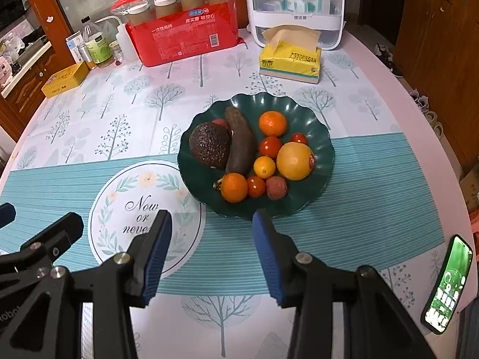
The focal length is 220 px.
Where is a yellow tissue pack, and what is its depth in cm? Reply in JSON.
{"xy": [290, 61], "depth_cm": 41.6}
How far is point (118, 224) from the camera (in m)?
0.318
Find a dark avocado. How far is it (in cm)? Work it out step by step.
Location: (210, 145)
Opposite edges: (206, 166), (212, 121)
Span in pixels = √((212 - 206)² + (166 - 121)²) = 45 px
Actual span ≈ 6.7 cm
Depth = focal length × actual span / span in pixels = 220 × 6.7 / 45 = 32.8 cm
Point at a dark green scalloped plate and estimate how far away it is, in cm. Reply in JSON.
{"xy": [317, 129], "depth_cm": 33.2}
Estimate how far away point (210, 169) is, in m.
0.339
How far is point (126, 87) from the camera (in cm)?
54.9
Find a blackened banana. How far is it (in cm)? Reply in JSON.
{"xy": [240, 142], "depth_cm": 32.3}
